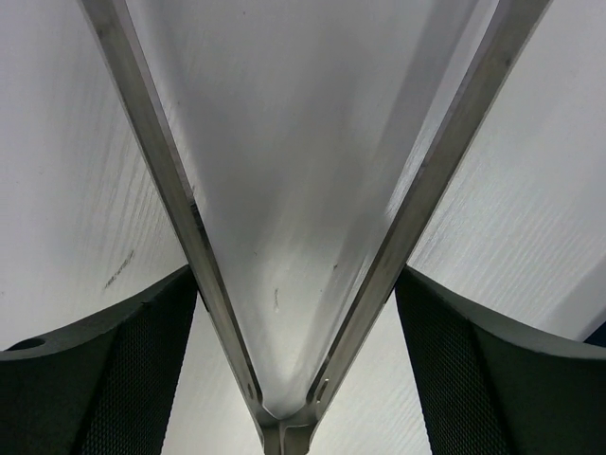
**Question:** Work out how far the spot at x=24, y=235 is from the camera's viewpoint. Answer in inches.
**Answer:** approx. 6 inches

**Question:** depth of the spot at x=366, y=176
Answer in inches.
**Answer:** approx. 5 inches

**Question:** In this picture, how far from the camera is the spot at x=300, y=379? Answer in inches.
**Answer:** approx. 7 inches

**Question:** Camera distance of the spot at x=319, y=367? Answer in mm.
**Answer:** approx. 179 millimetres

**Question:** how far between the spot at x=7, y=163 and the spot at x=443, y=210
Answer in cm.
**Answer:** approx. 16 centimetres

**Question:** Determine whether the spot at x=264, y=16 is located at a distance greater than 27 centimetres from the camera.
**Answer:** no

